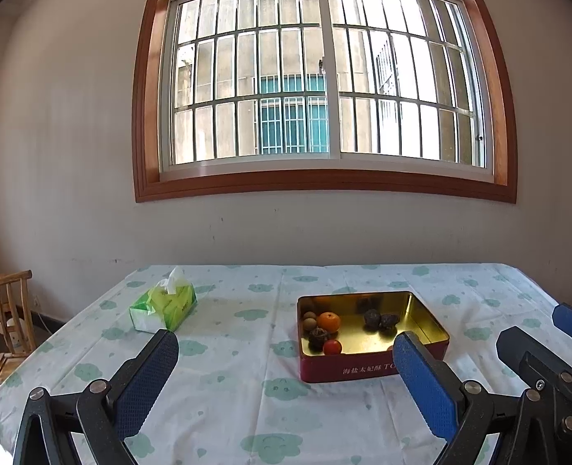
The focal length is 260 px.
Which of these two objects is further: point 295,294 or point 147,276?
point 147,276

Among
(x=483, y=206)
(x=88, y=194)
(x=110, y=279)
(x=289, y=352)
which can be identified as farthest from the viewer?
(x=110, y=279)

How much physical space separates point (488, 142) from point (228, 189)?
1096mm

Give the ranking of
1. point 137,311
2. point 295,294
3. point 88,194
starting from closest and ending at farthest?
1. point 137,311
2. point 295,294
3. point 88,194

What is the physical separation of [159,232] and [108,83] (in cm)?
76.5

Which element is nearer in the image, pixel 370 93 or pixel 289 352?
pixel 289 352

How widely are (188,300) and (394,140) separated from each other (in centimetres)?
99.1

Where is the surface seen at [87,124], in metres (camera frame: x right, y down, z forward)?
(-0.921, -0.540, 0.848)

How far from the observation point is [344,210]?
84.0 cm

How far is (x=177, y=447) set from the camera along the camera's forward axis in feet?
0.650

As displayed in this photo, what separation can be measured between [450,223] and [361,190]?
370 millimetres

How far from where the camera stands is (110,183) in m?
0.903

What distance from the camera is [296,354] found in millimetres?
384

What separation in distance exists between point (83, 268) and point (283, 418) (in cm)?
131.8

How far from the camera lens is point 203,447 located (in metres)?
0.205

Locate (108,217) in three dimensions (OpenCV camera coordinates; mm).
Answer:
(-788, -87, 939)

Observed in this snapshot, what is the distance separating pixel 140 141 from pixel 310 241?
2.518 ft

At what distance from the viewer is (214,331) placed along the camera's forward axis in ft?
1.476

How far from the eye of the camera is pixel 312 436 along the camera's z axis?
0.744ft

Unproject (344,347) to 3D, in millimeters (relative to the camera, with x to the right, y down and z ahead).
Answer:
(101, 193, 393)

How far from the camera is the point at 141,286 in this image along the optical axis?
25.31 inches

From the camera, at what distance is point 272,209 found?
86.5 centimetres

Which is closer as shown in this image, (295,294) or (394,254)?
(295,294)
